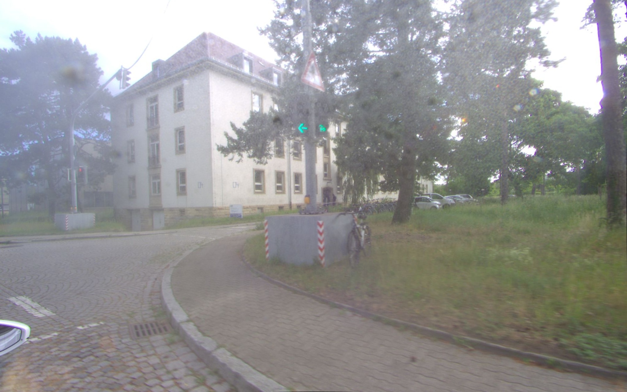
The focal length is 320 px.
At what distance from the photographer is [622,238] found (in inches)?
271

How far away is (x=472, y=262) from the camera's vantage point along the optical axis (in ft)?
18.3

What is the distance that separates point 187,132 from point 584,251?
2718 cm

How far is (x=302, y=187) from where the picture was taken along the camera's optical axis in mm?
35158

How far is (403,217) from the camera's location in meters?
13.4

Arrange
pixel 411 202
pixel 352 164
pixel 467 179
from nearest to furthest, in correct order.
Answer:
pixel 411 202 < pixel 352 164 < pixel 467 179

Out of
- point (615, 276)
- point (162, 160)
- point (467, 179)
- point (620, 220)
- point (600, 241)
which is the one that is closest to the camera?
point (615, 276)

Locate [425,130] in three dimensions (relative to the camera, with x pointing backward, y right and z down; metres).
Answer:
(-10.70, 3.72, -2.28)

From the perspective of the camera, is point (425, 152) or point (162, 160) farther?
point (162, 160)

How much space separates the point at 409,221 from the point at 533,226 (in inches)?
166

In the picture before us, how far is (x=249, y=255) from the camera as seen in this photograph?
7708 millimetres

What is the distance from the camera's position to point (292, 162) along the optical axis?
33.8 meters

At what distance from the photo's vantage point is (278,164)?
31961 millimetres

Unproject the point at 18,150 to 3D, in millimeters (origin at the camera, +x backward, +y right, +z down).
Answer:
(-30255, -27876, -4659)

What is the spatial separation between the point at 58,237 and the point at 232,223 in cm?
941

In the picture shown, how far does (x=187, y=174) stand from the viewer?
2731 centimetres

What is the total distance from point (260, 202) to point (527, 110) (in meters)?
26.2

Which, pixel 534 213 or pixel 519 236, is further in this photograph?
pixel 534 213

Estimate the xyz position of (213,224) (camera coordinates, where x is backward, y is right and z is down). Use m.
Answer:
(-21.19, -6.65, 1.42)

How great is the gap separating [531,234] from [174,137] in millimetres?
27336

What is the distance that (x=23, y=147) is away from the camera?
25879 mm

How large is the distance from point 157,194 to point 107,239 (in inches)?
706
